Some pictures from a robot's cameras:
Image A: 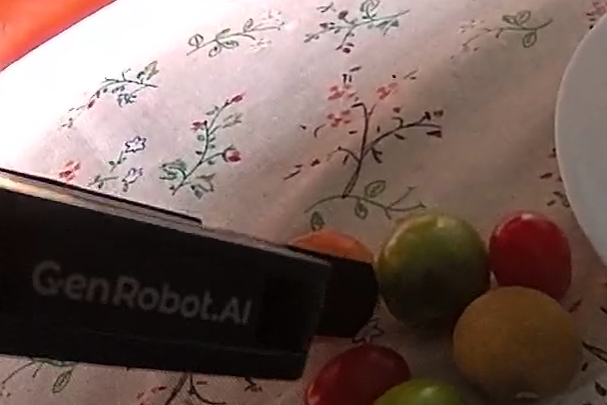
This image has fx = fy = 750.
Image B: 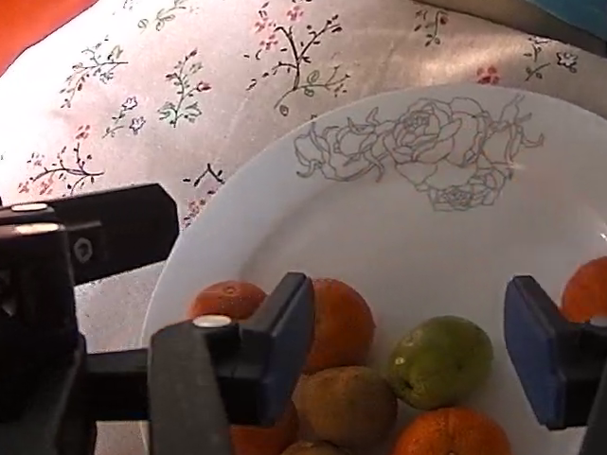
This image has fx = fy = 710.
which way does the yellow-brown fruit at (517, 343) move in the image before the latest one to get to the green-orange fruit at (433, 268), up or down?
up
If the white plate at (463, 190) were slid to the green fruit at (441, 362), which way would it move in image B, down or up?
down
